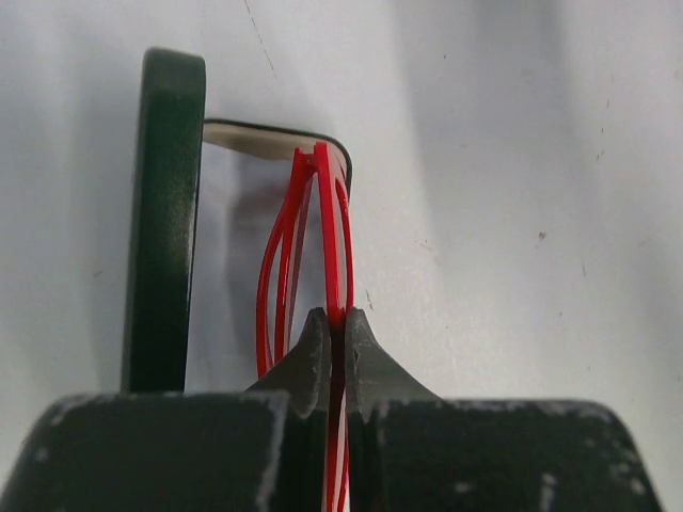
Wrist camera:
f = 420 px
In camera coordinates, the spot at pixel [437, 296] has a depth of 8.1 in.
In camera coordinates, the spot at pixel [403, 143] has a depth of 7.7 in.
In camera coordinates, the spot at pixel [608, 270] has a depth of 9.4 in.
In camera coordinates, the spot at pixel [205, 143] has a depth of 6.7 in.
In camera coordinates, the spot at pixel [644, 70] has a depth of 9.2 in.
In camera coordinates, the spot at pixel [482, 314] has a depth of 8.5 in.
